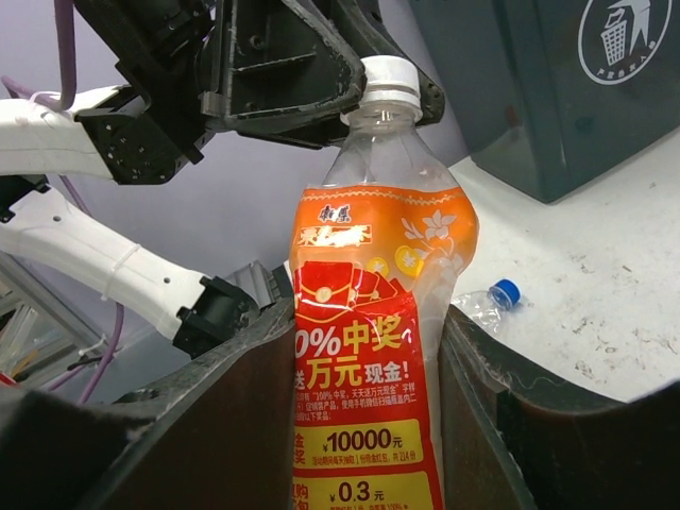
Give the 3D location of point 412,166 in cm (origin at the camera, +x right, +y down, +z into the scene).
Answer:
(2.4, -2.9, 14.9)

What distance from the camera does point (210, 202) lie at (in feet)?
2.480

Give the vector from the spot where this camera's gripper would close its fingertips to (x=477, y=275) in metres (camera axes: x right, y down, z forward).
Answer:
(0.165, 0.008, 0.420)

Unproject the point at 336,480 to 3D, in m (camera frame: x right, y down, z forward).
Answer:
(-0.001, 0.054, 0.111)

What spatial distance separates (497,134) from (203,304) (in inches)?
17.24

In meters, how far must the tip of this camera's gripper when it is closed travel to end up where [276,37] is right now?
0.133

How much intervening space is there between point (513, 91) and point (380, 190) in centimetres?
45.6

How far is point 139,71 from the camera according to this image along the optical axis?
297 millimetres

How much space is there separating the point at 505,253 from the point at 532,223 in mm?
63

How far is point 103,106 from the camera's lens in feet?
1.112

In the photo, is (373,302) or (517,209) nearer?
(373,302)

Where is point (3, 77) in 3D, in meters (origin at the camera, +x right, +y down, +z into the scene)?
(-0.419, -0.223, 0.604)

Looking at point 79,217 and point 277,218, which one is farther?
point 277,218

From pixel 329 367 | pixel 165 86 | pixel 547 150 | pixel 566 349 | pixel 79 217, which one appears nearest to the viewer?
pixel 329 367

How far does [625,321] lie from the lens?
0.429 metres

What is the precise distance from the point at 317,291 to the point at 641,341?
40.9 cm

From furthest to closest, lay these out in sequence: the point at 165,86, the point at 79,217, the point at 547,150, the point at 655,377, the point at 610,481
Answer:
the point at 547,150
the point at 79,217
the point at 655,377
the point at 165,86
the point at 610,481

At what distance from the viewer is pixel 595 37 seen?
487 millimetres

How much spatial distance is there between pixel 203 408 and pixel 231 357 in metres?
0.028

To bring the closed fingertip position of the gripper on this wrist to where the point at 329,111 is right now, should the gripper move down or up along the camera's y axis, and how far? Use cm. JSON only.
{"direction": "up", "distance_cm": 7.2}

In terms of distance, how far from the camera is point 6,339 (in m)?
1.052

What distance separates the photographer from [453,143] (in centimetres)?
83.1

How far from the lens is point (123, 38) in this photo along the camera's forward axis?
283 mm

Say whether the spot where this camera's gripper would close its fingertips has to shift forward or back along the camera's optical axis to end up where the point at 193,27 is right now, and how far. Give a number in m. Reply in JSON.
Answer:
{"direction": "forward", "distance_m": 0.129}

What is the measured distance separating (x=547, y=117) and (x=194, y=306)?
0.454 m

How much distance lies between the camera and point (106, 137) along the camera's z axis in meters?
0.334
